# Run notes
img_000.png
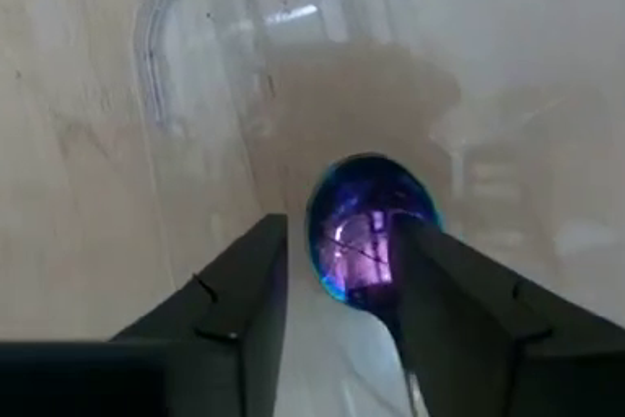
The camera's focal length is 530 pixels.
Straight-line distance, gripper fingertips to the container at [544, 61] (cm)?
6.5 centimetres

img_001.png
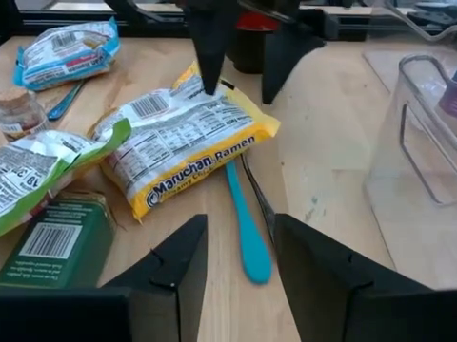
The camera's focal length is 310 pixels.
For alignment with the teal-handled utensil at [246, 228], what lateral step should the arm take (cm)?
right by 1.6 centimetres

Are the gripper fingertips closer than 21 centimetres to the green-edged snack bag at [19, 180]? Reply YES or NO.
YES

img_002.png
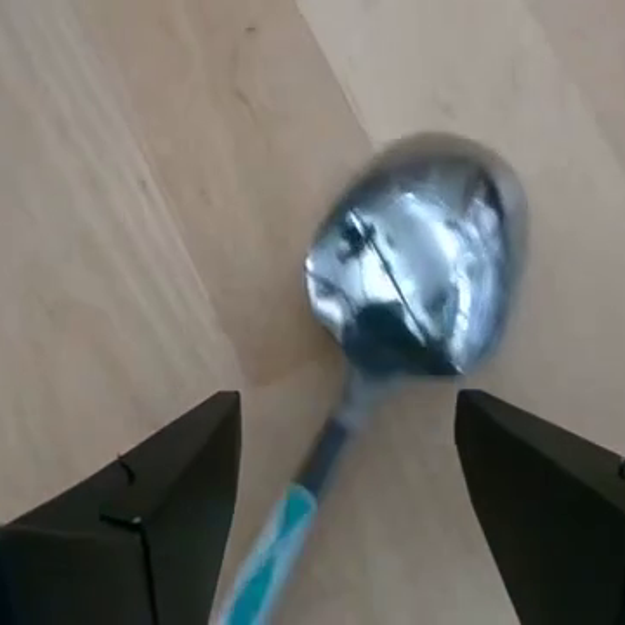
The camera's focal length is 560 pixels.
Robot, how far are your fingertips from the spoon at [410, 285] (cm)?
2.7 centimetres

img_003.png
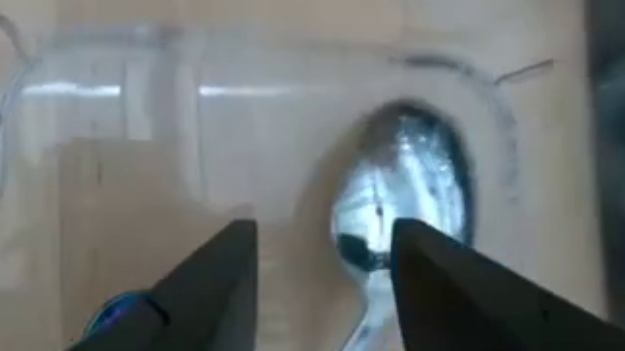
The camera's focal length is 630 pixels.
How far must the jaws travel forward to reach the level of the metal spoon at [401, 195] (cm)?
6.1 centimetres

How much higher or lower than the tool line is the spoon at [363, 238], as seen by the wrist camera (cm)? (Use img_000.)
down by 0.3 centimetres

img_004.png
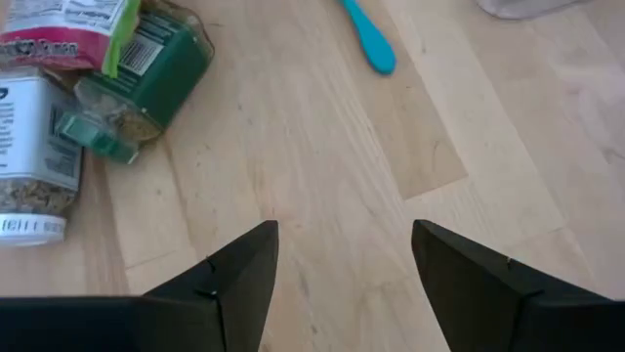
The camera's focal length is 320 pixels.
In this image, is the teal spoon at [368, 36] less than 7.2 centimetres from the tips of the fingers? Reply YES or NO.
NO

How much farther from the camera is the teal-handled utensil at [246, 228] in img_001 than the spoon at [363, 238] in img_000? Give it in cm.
11.6 centimetres

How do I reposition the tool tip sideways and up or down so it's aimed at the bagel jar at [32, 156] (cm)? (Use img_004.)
left by 17.3 centimetres; up by 0.4 centimetres

